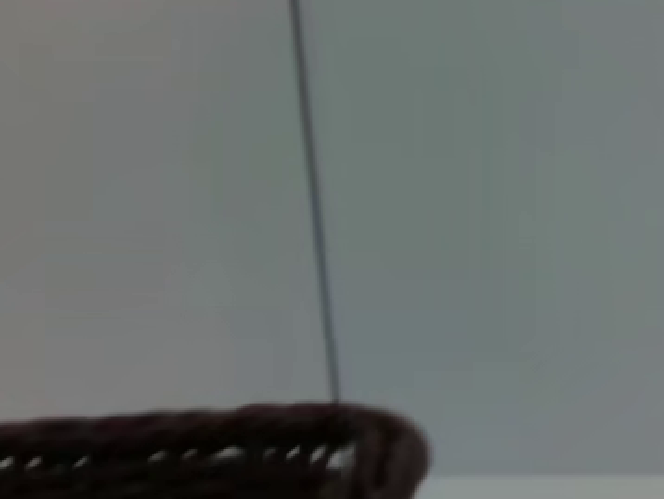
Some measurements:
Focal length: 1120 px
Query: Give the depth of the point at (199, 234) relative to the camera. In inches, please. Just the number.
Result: 23.3
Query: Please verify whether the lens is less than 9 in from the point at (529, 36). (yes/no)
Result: No.
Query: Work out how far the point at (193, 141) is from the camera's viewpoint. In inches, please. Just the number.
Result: 22.8
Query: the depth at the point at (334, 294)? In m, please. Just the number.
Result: 0.590
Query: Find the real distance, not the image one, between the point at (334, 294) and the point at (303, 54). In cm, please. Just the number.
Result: 12.6
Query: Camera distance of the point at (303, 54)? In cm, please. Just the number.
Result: 55.9
